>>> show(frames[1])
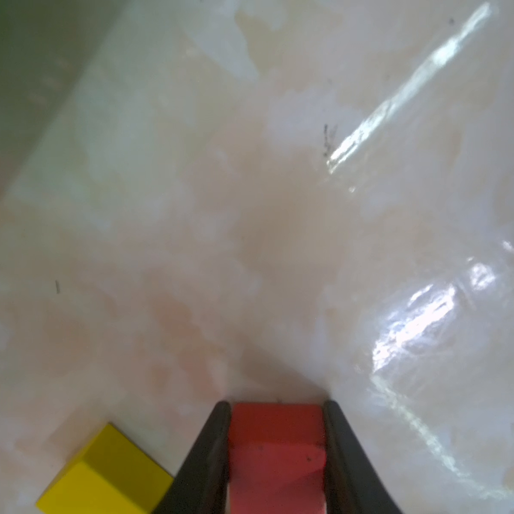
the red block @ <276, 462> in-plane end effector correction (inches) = 0.0 left, then 0.1 down
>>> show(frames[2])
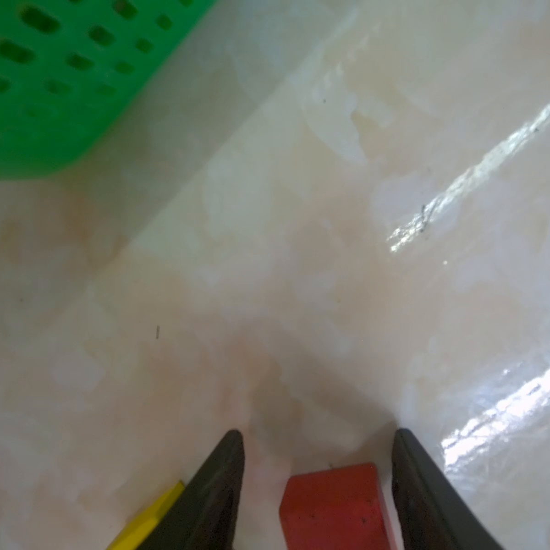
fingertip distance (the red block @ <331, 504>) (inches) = 0.6
